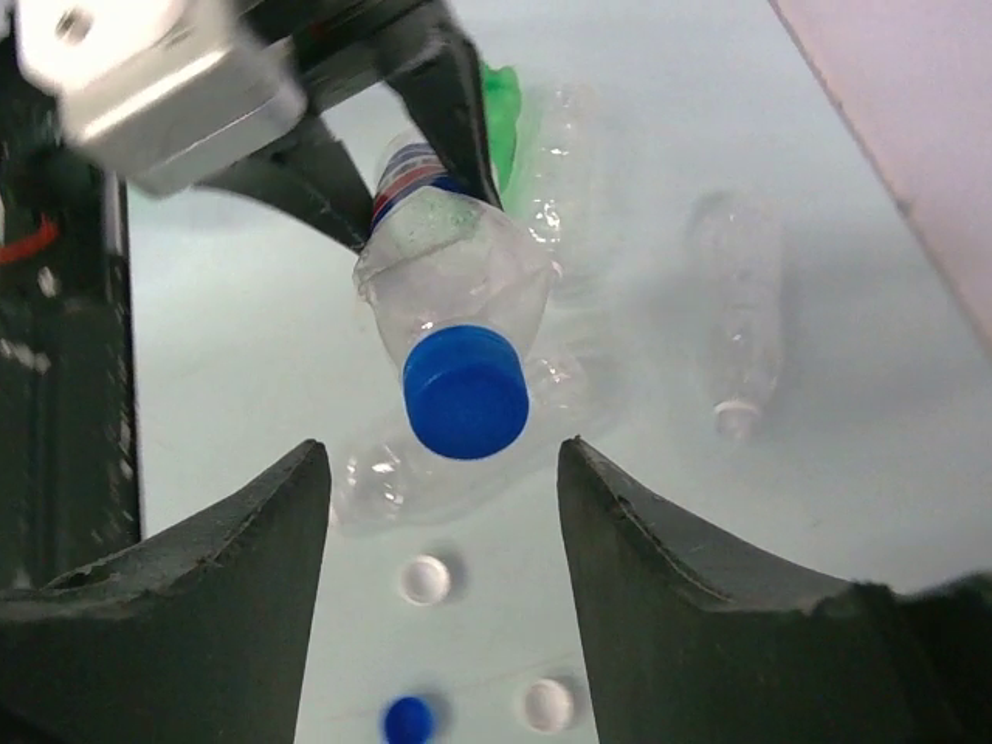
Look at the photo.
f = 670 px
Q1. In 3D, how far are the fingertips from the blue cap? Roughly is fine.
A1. 17mm

